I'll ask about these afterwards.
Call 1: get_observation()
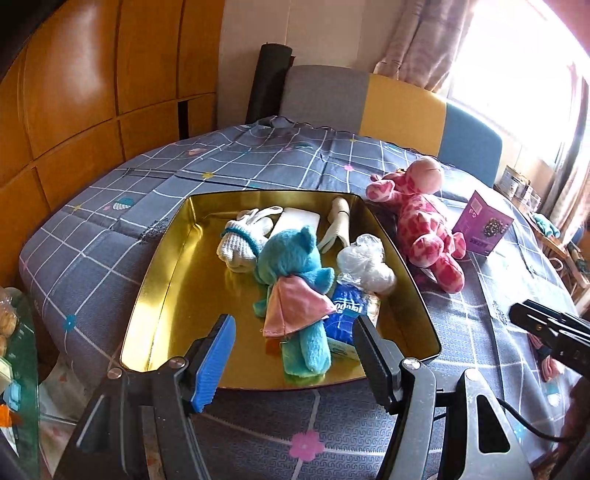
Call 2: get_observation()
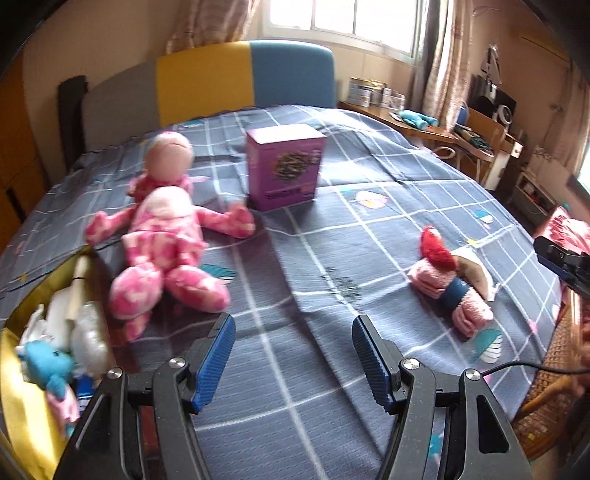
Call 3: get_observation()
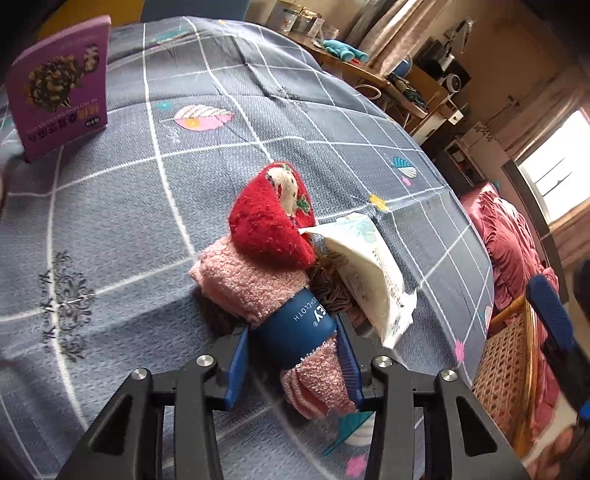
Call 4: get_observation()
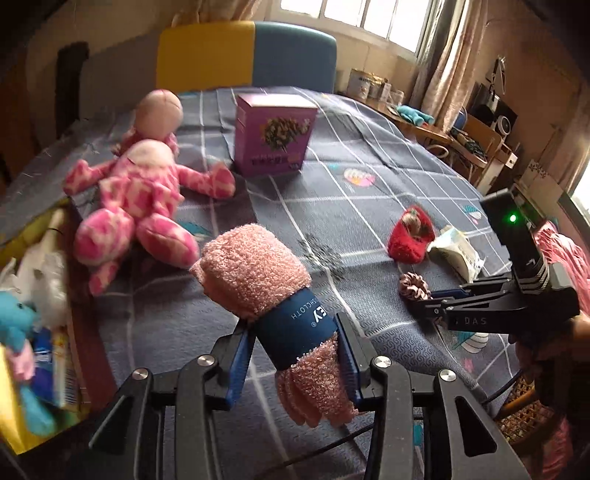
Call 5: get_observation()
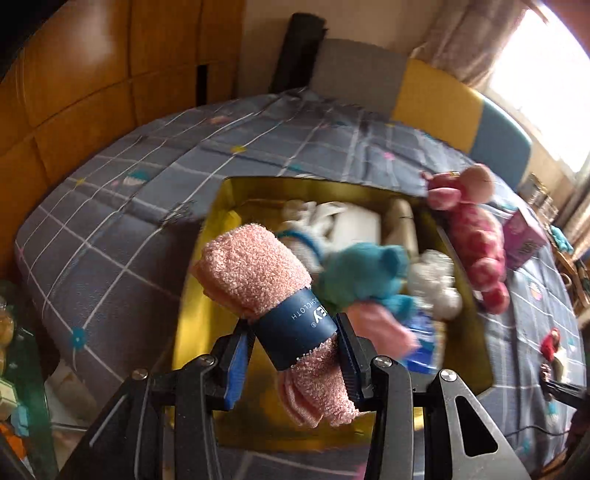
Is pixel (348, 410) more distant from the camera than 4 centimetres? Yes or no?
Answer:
Yes.
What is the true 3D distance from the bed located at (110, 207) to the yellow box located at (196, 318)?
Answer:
26.4 centimetres.
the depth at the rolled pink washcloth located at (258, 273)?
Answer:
10.6 centimetres.
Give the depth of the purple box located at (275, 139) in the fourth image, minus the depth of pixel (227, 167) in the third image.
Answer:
10.0 centimetres.
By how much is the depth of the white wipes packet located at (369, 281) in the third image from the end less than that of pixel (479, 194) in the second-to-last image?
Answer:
39.4 centimetres.
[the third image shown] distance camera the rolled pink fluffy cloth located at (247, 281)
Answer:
10.9 centimetres.
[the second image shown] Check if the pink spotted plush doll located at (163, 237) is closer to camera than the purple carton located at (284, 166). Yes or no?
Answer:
Yes.
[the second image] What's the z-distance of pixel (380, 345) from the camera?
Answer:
8.6 centimetres.
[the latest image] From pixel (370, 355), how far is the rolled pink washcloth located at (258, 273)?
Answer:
6.2 centimetres.
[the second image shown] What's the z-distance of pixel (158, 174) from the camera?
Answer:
25.6 centimetres.
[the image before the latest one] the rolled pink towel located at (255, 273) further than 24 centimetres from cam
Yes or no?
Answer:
No.
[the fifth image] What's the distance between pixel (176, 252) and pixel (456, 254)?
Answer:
37.0 centimetres.
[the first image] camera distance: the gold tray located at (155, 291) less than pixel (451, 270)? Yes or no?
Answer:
Yes.
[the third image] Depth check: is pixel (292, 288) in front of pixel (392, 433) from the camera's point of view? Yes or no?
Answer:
No.
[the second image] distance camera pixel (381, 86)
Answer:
103.0 centimetres.
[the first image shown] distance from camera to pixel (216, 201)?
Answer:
33.5 centimetres.
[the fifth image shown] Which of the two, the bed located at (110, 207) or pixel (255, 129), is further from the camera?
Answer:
Pixel (255, 129).
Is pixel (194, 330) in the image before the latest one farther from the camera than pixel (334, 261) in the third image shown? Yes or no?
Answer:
Yes.
